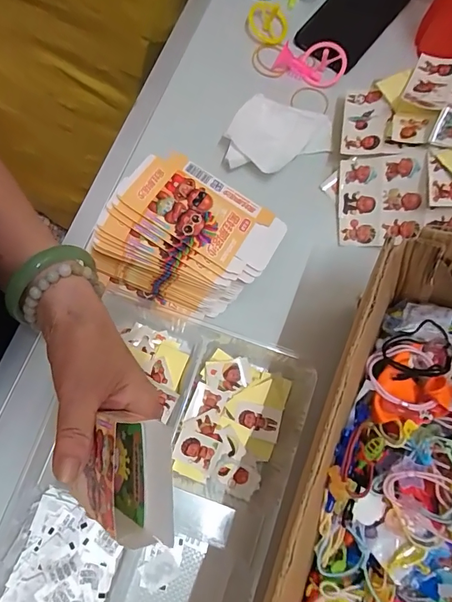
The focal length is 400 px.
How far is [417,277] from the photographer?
1.075ft

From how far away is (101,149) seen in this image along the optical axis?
2.525ft

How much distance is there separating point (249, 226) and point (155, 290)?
0.108 metres

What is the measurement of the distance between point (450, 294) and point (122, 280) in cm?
28.4

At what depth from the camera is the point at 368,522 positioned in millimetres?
290

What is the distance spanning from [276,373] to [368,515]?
0.139m

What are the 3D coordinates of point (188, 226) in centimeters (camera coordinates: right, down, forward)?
(-3.7, -6.6, 36.6)

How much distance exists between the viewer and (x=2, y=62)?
69.5cm

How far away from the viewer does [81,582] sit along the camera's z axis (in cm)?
31.7

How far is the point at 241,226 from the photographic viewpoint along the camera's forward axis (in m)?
0.382

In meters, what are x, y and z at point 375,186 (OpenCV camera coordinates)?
(0.150, -0.116, 0.438)

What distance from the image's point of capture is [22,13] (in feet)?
1.942

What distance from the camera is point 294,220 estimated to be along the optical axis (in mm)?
469

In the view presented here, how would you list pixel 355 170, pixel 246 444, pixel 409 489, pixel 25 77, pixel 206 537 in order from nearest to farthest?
1. pixel 409 489
2. pixel 206 537
3. pixel 246 444
4. pixel 355 170
5. pixel 25 77

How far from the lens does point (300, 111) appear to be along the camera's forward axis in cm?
46.5

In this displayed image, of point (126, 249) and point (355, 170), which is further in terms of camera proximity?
point (355, 170)

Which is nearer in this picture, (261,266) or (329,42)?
(261,266)

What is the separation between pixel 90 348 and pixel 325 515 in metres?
0.199

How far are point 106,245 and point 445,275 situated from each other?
27.5cm

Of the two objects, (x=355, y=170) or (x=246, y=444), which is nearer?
(x=246, y=444)

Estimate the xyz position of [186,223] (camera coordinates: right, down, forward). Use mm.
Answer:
(-39, -69, 366)

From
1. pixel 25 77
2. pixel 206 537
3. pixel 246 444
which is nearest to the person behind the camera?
pixel 206 537

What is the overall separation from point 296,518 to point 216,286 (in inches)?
7.76
